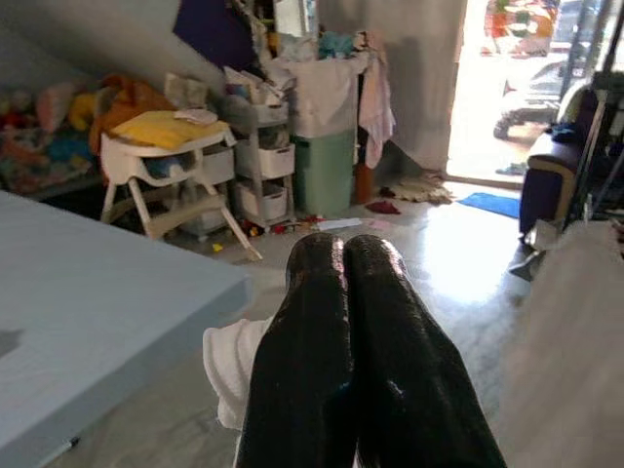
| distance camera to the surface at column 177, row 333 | 45.6 centimeters. |
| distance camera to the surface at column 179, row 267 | 56.7 centimeters. |
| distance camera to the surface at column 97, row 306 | 48.3 centimeters. |
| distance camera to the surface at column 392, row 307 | 6.7 centimeters. |
